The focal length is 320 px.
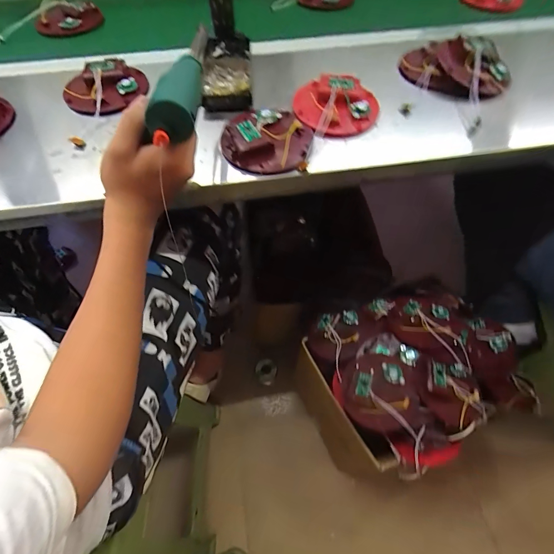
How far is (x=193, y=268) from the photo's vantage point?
480 millimetres

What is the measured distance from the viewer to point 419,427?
0.529m

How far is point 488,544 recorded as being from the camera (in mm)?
850

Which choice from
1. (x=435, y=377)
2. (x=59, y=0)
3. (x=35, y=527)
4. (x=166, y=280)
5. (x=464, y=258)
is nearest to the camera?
(x=35, y=527)

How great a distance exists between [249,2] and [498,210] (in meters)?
0.680

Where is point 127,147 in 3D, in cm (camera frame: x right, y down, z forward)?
(-14.5, -12.5, 30.9)

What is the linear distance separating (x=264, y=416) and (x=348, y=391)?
49.7 cm

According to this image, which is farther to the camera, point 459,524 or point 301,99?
point 459,524

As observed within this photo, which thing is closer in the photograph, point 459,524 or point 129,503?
point 129,503

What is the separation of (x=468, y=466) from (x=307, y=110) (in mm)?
1048

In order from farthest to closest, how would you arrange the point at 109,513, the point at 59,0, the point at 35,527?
the point at 59,0
the point at 109,513
the point at 35,527

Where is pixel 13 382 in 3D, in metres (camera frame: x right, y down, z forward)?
(-0.265, 0.106, 0.321)

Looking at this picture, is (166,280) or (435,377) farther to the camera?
(435,377)

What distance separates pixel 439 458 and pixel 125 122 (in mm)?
652

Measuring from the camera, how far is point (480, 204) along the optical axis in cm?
66.5

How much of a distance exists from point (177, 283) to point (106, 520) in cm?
27.9

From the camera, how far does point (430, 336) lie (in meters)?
0.571

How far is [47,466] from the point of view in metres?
0.220

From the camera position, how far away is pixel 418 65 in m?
0.487

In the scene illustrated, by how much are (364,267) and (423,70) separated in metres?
0.424

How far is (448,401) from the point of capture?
0.508 meters

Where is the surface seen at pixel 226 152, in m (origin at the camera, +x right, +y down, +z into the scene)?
(-0.066, -0.163, 0.417)

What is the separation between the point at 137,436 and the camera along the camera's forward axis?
0.359 meters
